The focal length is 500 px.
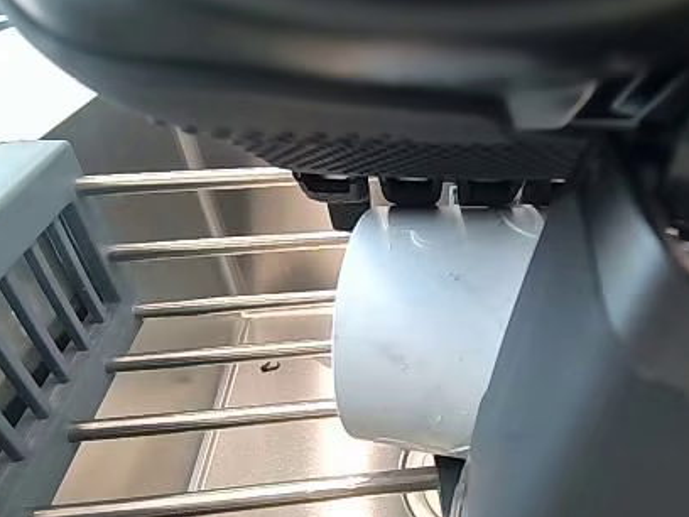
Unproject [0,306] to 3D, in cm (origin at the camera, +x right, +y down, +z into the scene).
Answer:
(-10.9, 1.6, 18.7)

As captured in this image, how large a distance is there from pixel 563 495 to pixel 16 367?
183mm

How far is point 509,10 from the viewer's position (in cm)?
4.2

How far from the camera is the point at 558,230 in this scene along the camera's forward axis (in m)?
0.06

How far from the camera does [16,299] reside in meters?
0.19

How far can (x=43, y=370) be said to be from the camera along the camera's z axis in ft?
0.65

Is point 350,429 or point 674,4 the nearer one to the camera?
point 674,4

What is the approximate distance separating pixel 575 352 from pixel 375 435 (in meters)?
0.08

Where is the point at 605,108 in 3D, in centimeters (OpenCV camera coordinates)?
(2.6, -1.5, 4.9)

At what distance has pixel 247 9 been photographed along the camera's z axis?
0.05m

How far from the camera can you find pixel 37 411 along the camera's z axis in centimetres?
18.9

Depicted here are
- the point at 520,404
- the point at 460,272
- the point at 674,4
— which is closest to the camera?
the point at 674,4

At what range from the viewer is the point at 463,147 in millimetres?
65

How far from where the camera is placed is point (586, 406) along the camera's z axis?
4.9cm

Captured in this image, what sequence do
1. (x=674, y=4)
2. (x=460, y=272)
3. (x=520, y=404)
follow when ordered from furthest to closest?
(x=460, y=272)
(x=520, y=404)
(x=674, y=4)

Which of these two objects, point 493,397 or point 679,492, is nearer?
point 679,492

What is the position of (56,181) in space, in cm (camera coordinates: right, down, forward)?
(-10.7, -2.9, 22.0)

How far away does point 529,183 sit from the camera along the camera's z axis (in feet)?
0.30

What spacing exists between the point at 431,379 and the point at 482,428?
2.9cm

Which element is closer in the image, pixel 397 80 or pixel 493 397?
pixel 397 80

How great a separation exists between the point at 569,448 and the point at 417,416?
0.06 m

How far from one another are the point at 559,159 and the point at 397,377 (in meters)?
0.06
